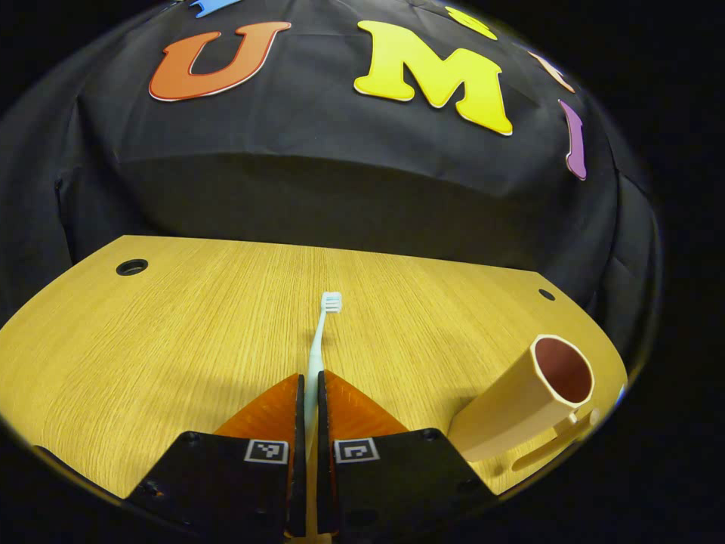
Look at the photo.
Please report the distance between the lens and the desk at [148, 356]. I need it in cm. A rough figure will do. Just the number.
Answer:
13
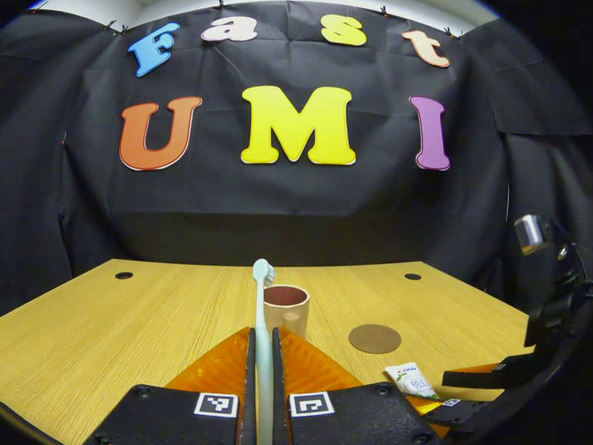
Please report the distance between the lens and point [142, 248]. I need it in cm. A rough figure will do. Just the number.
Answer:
66
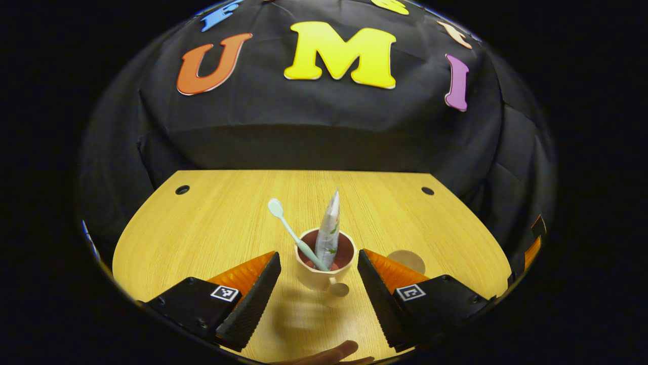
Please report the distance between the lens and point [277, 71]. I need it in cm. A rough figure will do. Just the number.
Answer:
34
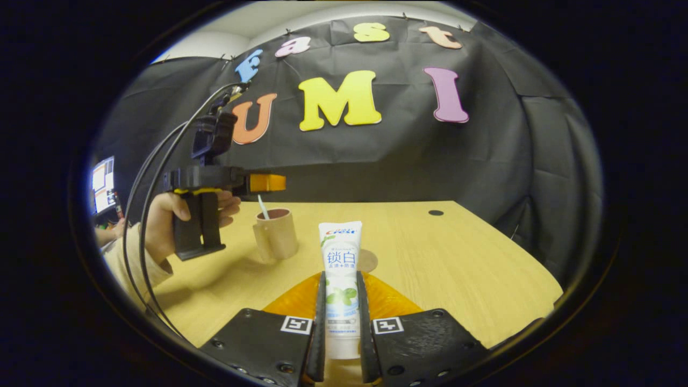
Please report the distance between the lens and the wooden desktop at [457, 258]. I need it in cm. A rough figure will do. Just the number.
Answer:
28
